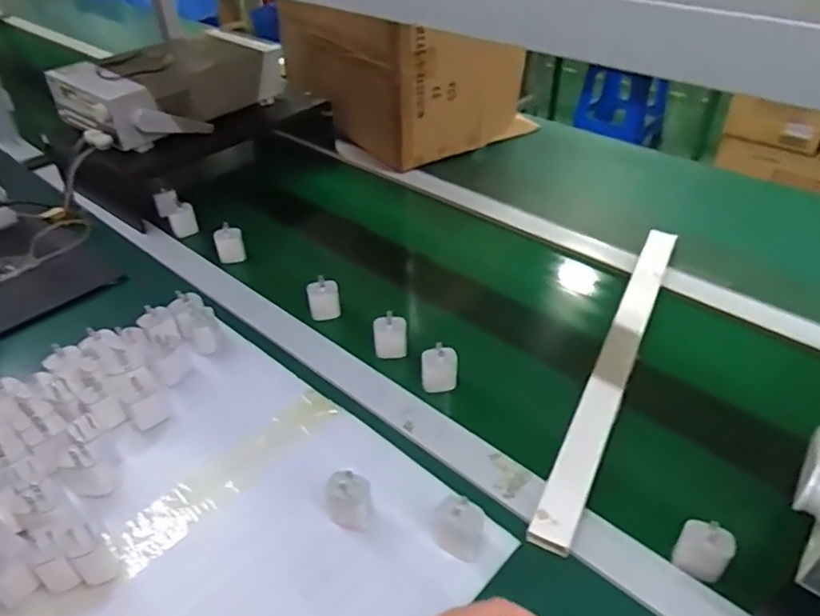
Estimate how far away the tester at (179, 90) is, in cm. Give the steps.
Edge pixels: (58, 112), (281, 57)
True span: about 41.0 cm
Span in the image = sqrt((281 - 58)^2 + (112 - 57)^2) = 230 px
Focal length: about 590 px
Depth = focal length * true span / span in the image = 590 * 41.0 / 230 = 105.2 cm
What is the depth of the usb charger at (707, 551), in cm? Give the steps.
Edge pixels: (680, 531), (730, 562)
True span: about 5.3 cm
Span in the image = sqrt((730 - 680)^2 + (562 - 531)^2) = 59 px
Depth = focal length * true span / span in the image = 590 * 5.3 / 59 = 53.0 cm
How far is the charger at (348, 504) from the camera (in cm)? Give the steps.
Edge pixels: (348, 470), (348, 529)
True span: about 5.6 cm
Span in the image = 529 - 470 = 59 px
Depth = focal length * true span / span in the image = 590 * 5.6 / 59 = 56.0 cm
